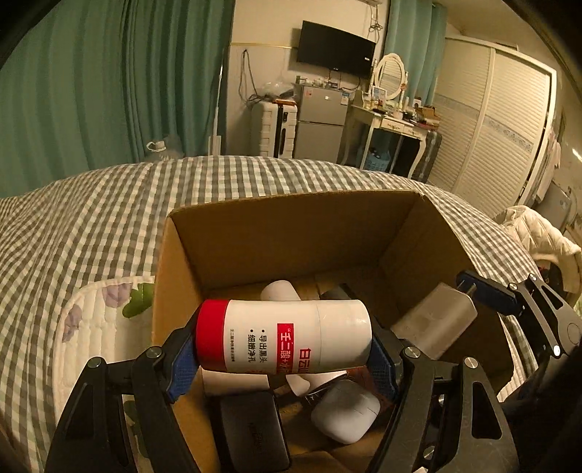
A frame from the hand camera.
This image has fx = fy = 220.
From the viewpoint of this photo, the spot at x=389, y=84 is 61 in away.
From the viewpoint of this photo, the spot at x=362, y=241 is 8 in away.
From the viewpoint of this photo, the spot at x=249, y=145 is 74 in away.
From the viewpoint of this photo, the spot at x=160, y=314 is 4 in away.
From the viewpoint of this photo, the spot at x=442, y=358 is 6 in away.
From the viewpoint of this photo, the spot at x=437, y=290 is 5 in away.
